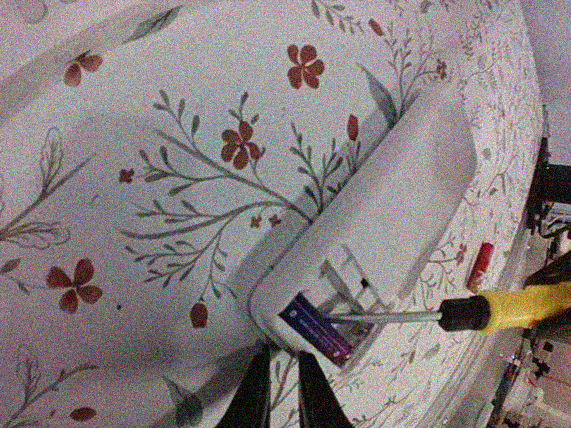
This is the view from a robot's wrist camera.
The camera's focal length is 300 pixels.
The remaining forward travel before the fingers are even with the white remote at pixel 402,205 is 0.030 m.
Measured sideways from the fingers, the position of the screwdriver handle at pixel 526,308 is 0.099 m to the right.
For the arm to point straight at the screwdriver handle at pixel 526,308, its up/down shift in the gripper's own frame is 0.012 m up.
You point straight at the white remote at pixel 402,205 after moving 0.041 m to the right and 0.045 m up.
